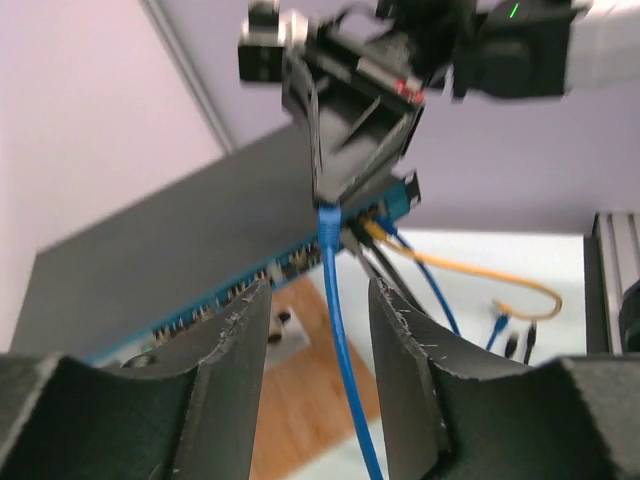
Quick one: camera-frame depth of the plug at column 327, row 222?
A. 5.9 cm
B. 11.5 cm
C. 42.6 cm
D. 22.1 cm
D. 22.1 cm

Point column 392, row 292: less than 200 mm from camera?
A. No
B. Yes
B. Yes

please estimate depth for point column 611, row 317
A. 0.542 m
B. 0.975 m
A. 0.542 m

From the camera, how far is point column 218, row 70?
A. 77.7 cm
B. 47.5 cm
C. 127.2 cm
A. 77.7 cm

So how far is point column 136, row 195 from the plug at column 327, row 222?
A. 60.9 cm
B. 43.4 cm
A. 60.9 cm

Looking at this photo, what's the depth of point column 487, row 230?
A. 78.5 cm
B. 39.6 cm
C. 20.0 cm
A. 78.5 cm

